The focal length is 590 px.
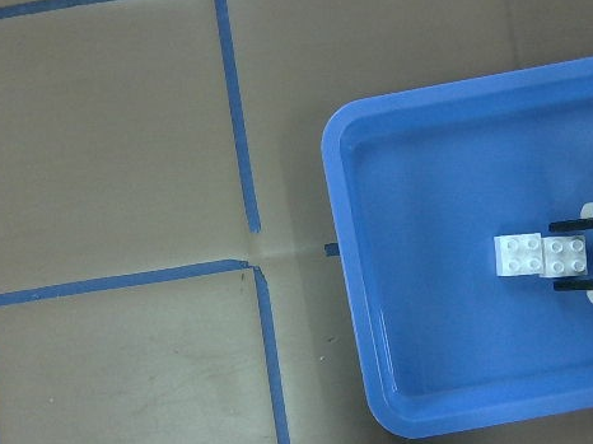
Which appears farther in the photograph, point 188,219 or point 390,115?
point 188,219

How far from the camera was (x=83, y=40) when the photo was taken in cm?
51.6

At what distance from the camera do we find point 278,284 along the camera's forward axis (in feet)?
1.605

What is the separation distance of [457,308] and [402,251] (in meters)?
0.065

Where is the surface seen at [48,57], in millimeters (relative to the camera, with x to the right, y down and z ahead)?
(-209, -139, 517)

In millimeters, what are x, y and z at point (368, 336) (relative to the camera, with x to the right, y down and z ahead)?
(55, 88, 447)

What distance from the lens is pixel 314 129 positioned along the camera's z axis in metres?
0.495

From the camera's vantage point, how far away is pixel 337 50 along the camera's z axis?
497 mm

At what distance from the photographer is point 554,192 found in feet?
1.554

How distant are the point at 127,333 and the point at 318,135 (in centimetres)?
22.9

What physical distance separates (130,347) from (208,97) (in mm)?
219

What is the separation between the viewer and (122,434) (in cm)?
49.2

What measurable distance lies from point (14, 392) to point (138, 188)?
0.198 metres

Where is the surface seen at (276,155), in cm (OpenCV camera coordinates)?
(-1.6, -5.5, 49.6)

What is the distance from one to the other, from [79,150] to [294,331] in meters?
0.236

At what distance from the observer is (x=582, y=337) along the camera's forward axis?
1.524 feet

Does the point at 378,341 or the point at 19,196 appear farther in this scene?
the point at 19,196

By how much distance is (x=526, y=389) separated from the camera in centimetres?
45.0

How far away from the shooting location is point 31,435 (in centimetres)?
49.8

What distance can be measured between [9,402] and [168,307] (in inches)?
6.10

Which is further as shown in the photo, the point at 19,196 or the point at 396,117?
the point at 19,196
